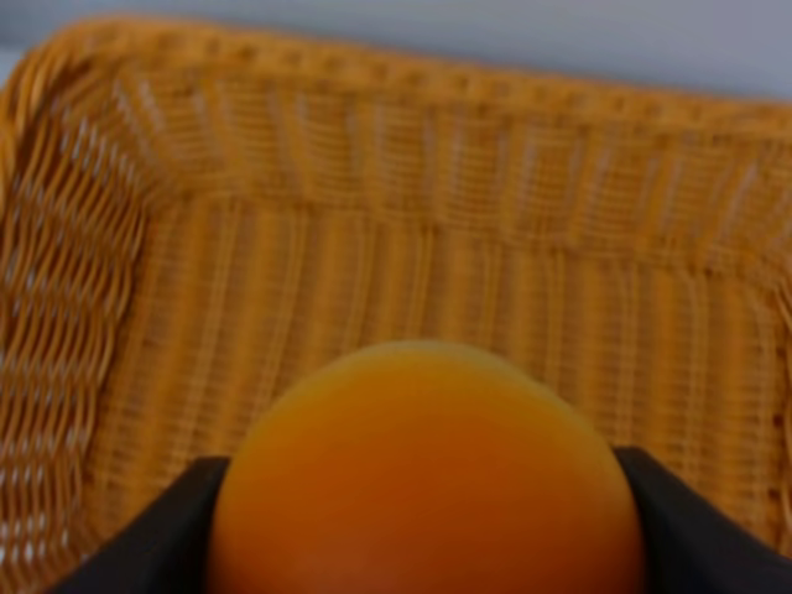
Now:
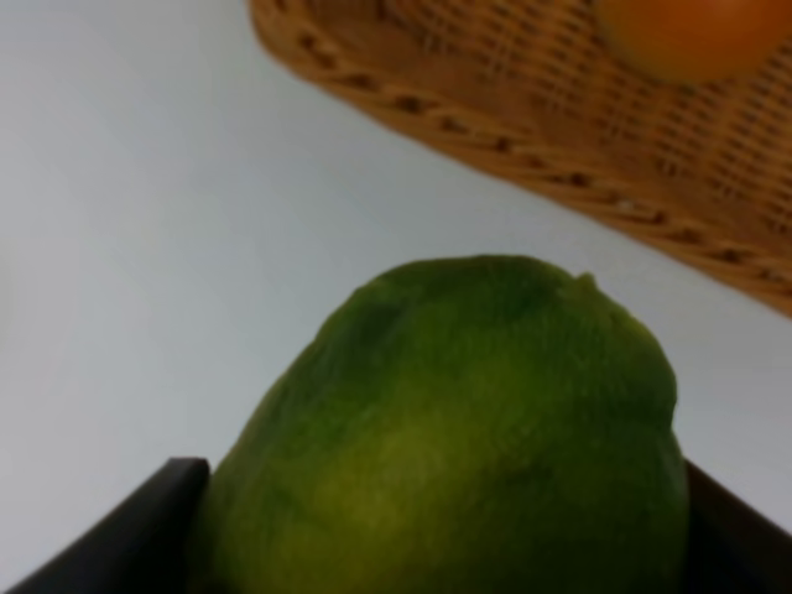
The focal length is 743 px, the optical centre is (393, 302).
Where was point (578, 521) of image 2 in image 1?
moved
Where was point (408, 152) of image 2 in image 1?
out of view
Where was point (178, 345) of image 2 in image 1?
out of view
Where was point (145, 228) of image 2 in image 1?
out of view
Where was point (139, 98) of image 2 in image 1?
out of view
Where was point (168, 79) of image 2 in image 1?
out of view
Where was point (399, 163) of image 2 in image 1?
out of view
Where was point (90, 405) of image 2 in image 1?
out of view
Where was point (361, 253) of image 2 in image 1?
out of view
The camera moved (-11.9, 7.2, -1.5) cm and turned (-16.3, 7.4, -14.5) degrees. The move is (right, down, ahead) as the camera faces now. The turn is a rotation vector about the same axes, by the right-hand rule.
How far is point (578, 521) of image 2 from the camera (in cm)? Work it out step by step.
In image 1: it moved, so can't triangulate
Estimated depth: about 8.3 cm
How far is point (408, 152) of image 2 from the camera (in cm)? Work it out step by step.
In image 1: out of view, so can't triangulate
Estimated depth: about 28.0 cm
